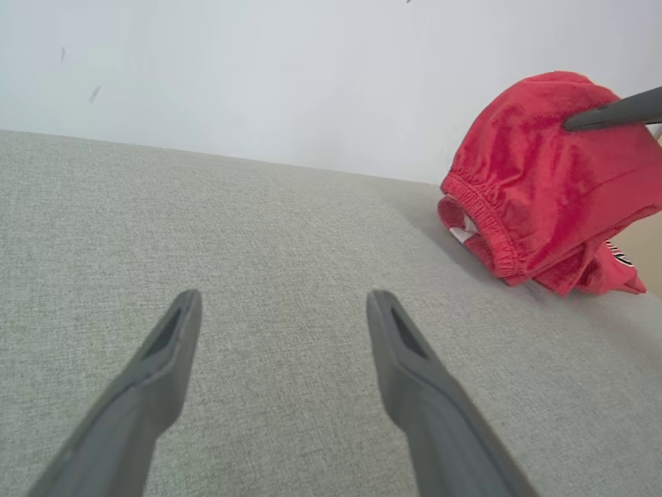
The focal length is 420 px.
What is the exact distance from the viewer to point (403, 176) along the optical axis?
75.8 cm

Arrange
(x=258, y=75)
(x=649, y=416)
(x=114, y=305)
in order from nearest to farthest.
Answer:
(x=114, y=305), (x=649, y=416), (x=258, y=75)

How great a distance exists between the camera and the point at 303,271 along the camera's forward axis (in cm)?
26.9

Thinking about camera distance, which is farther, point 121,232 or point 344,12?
point 344,12

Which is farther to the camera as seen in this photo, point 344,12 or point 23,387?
point 344,12

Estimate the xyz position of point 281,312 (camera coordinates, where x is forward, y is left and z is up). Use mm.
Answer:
(228, 27, -36)

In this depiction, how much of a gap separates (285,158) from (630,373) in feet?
1.553

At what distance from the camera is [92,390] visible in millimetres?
148

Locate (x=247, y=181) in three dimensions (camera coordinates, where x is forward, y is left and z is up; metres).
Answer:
(0.363, 0.073, 0.059)

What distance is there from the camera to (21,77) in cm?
40.3

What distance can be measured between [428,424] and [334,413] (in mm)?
130

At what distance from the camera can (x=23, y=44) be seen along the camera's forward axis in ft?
1.280

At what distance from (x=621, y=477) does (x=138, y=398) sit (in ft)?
0.944

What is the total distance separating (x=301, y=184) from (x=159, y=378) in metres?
0.342

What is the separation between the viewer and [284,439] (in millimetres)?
168

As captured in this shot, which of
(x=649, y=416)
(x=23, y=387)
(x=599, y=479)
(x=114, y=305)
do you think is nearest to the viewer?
(x=23, y=387)

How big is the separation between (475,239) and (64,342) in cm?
34.1

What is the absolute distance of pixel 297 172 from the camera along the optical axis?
432 millimetres

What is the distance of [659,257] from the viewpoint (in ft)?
3.431

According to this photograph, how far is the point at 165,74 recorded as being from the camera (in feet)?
1.562

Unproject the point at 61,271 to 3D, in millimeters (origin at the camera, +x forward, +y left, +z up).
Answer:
(190, 135, -11)

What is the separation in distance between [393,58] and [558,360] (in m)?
0.476
